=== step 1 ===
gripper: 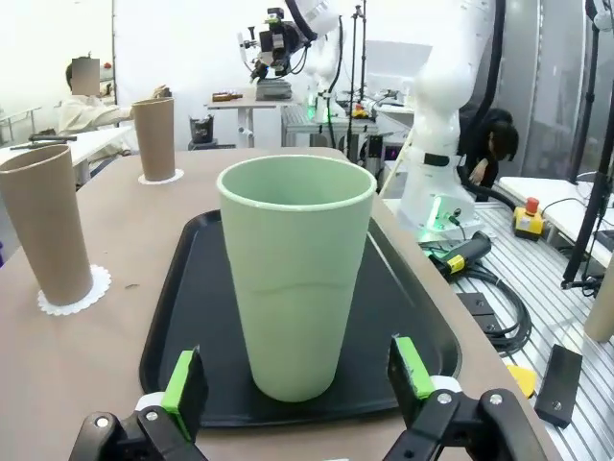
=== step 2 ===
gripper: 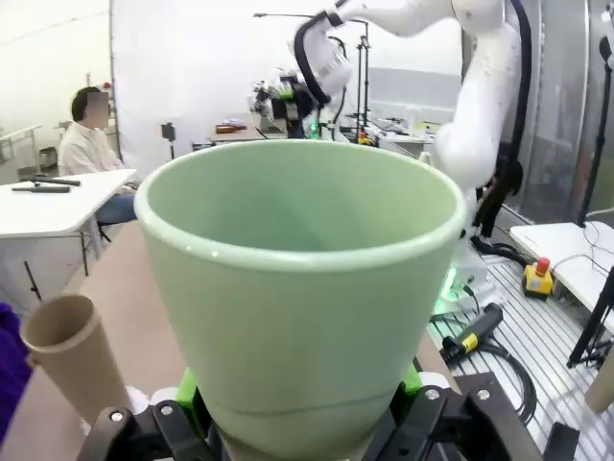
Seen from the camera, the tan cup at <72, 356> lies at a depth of 9.5 in.
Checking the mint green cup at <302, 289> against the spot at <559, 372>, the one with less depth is the mint green cup at <302, 289>.
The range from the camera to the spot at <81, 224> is 34.7 in.
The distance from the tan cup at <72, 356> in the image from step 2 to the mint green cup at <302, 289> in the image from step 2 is 11.3 in.
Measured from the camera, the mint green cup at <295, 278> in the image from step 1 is 6.7 in away.
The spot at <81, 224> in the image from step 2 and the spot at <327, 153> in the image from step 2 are 39.7 in apart.
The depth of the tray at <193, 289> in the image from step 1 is 13.8 in.
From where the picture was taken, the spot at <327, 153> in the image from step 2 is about 4.4 in away.
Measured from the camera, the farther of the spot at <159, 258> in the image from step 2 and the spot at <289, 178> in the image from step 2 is the spot at <289, 178> in the image from step 2.
